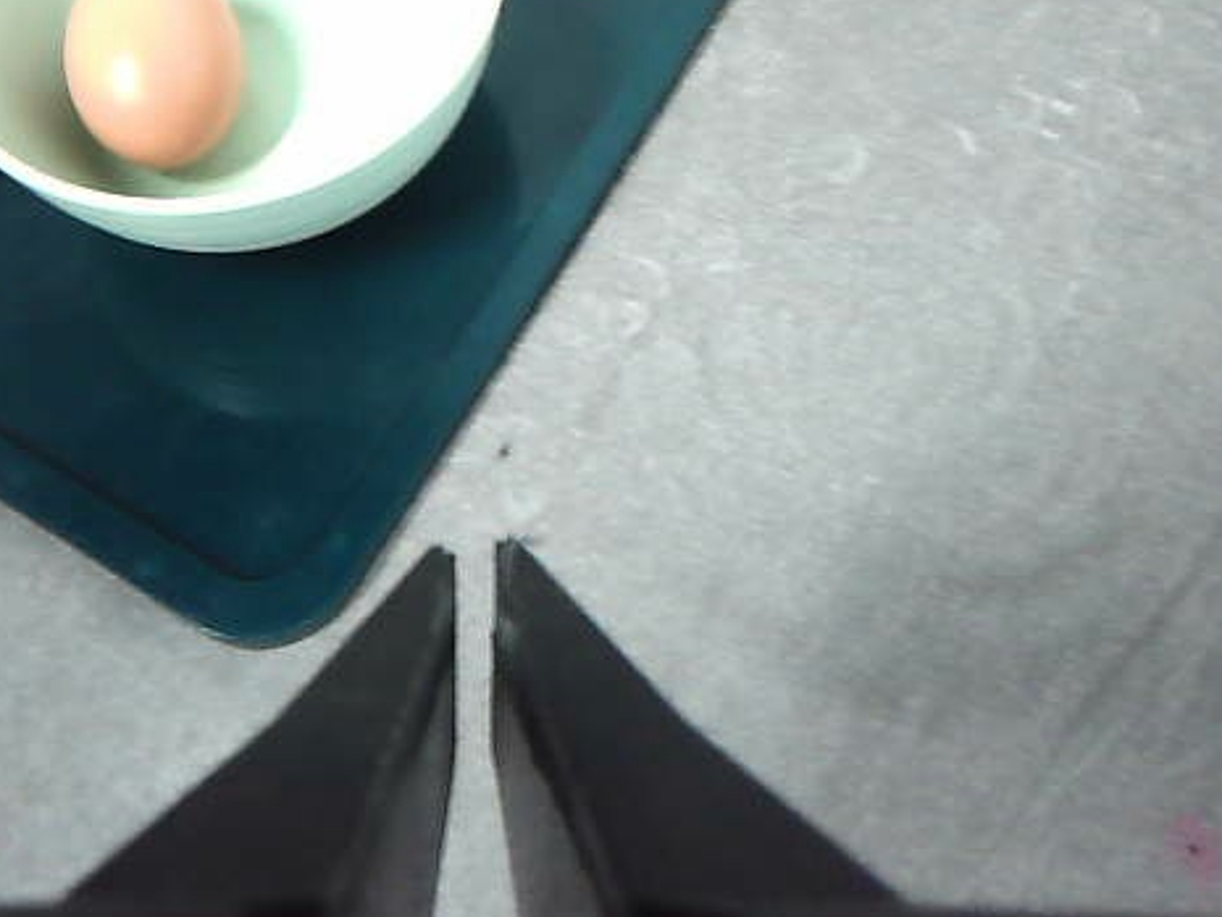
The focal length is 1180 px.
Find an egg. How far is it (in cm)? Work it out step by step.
Position in the image: (153, 51)
Edges: (64, 60), (243, 60)
Apparent size = 243 - 64 = 179 px
Real size: about 4.1 cm
Distance from the camera = focal length * real size / apparent size = 1180 * 4.1 / 179 = 27.0 cm
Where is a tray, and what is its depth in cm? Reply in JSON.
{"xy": [224, 421], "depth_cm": 28.2}
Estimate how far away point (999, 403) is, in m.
0.275
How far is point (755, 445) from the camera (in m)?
0.275
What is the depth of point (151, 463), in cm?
27.9
